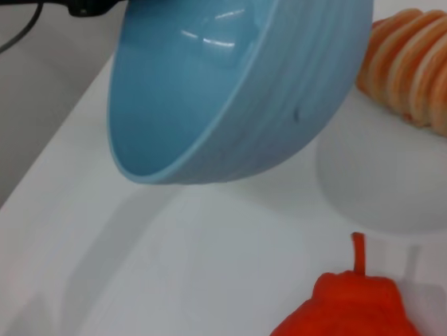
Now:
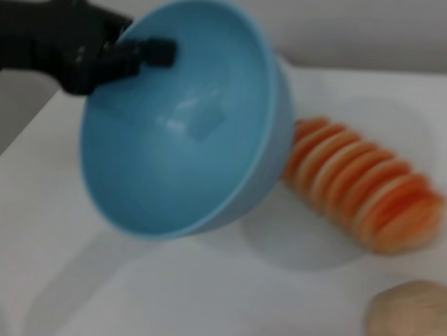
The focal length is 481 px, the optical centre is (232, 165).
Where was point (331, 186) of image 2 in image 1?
[439, 79]
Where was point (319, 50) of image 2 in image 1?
out of view
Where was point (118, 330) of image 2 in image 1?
[188, 285]
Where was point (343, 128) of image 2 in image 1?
[444, 14]
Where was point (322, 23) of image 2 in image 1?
out of view
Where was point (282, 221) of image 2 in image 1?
[371, 143]
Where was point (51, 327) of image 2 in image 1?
[117, 289]
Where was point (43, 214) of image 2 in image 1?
[102, 177]
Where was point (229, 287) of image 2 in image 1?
[312, 225]
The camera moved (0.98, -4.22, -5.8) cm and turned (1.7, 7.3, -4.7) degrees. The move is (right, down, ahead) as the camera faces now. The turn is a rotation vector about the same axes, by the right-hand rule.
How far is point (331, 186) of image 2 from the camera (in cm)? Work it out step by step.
Same point in image 1: (439, 79)
Lens distortion: small
With the camera's turn undone = (439, 79) rotated by (-1.7, -7.3, 4.7) degrees = (374, 111)
Shift in y = 111 - 186 = -75 px
Pixels from centre = 111 - 165 = -54 px
Depth = (focal length * move down - pixels from centre * move ahead) / shift = (481 * (-4.22) - (-54) * (-5.8)) / (-75) = (-2029.82 - 313.2) / (-75) = -2343.02 / (-75) = 31.2 cm
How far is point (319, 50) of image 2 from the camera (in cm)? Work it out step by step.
Same point in image 1: out of view, so can't triangulate
Depth ≈ 49.4 cm
